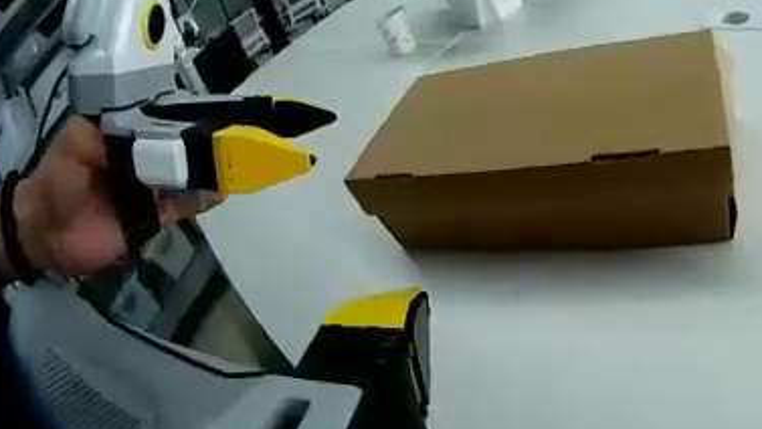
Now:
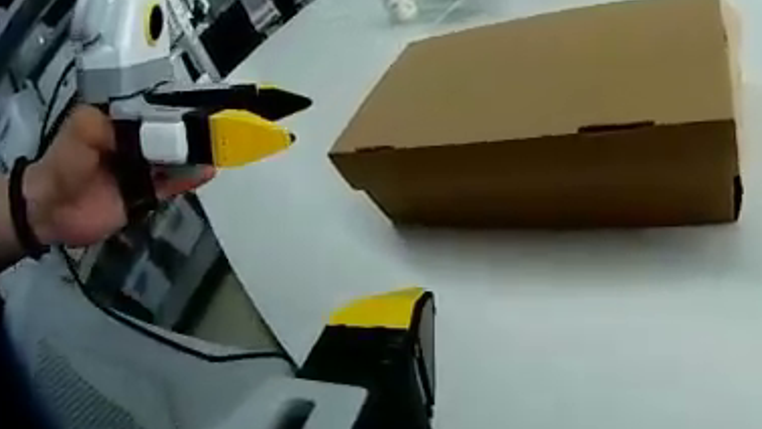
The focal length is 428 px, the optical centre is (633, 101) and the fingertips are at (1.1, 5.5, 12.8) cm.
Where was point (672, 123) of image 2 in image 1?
[676, 150]
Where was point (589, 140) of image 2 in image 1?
[596, 168]
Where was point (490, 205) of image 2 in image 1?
[500, 229]
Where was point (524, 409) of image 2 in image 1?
[533, 420]
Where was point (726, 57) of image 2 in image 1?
[720, 93]
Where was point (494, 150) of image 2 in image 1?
[508, 178]
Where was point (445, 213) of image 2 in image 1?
[456, 237]
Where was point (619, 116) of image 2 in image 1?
[628, 145]
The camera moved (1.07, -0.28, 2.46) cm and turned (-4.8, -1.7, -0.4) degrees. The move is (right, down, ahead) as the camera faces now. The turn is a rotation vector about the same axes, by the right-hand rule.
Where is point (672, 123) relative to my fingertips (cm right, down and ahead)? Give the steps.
In image 1: (676, 150)
Lens distortion: too large to triangulate
Depth by eye: about 21.1 cm
Right of the camera = (x - centre x) * depth / focal length = (672 - 633) * 21.1 / 428 = 1.9 cm
Down from the camera = (y - centre y) * depth / focal length = (123 - 101) * 21.1 / 428 = 1.1 cm
Offset = (right, down, depth) - fingertips = (1.9, 1.1, 21.1) - (1.1, 5.5, 12.8) = (0.8, -4.4, 8.3) cm
Between the fingers? no
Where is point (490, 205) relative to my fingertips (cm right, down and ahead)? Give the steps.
In image 1: (500, 229)
Lens distortion: small
Without the rotation = (500, 229) rotated by (4.8, 1.7, 0.4) degrees = (516, 189)
Disparity in x = 516 - 490 = 26 px
Pixels from centre = 516 - 633 = -117 px
Depth = (focal length * move right - pixels from centre * move ahead) / disparity = (428 * 1.07 - (-117) * 2.46) / 26 = (457.96 - (-287.82)) / 26 = 745.78 / 26 = 28.7 cm
Right of the camera: about -10.2 cm
Down from the camera: about 7.4 cm
Offset = (right, down, depth) - fingertips = (-10.2, 7.4, 28.7) - (1.1, 5.5, 12.8) = (-11.3, 1.9, 15.9) cm
Between the fingers? no
